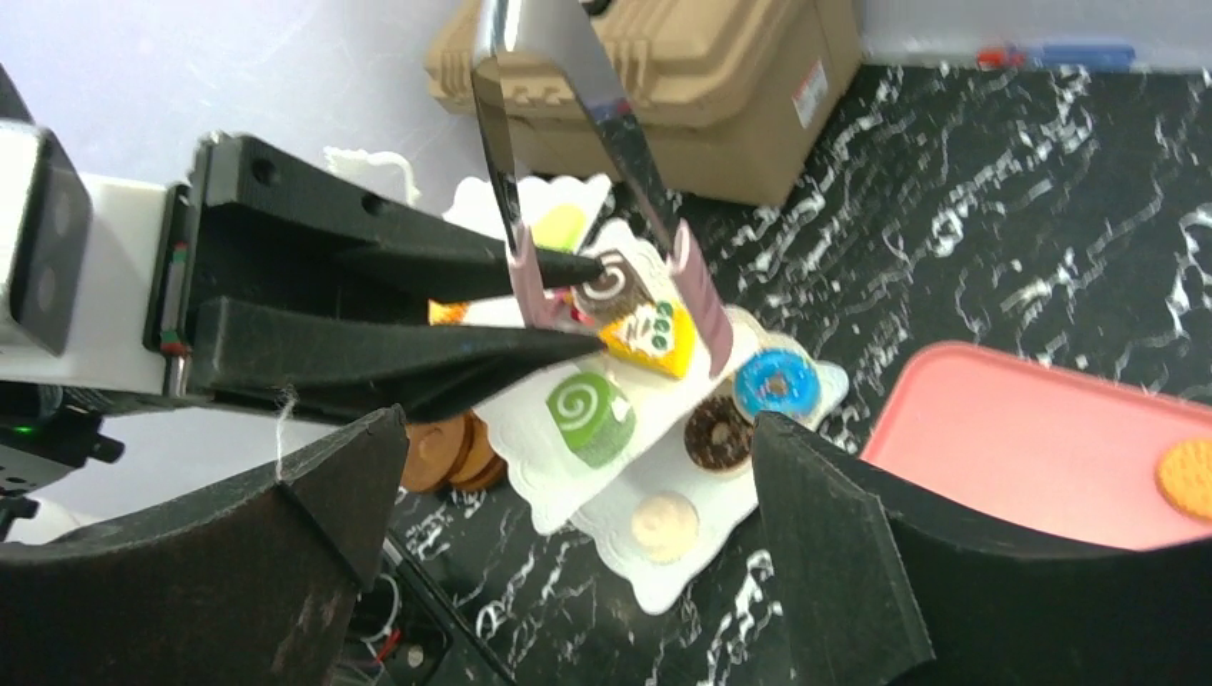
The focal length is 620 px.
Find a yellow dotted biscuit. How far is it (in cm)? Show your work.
Pixel: (1184, 468)
Edges: (1184, 442), (1184, 512)
Size in pixels = 512 - 442 = 70 px
Real size ~ 4.1 cm
Depth = focal length * real size / size in pixels = 620 * 4.1 / 70 = 36.3 cm
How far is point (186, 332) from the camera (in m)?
0.162
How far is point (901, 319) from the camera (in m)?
0.506
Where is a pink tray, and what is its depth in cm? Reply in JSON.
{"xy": [1028, 439], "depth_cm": 41.7}
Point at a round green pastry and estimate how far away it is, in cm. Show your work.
Pixel: (590, 410)
Edges: (564, 379), (620, 454)
Size in pixels = sqrt((620 - 564)**2 + (454 - 379)**2) = 94 px
Real size ~ 6.5 cm
Depth = focal length * real size / size in pixels = 620 * 6.5 / 94 = 42.9 cm
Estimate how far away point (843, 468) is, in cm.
10.1
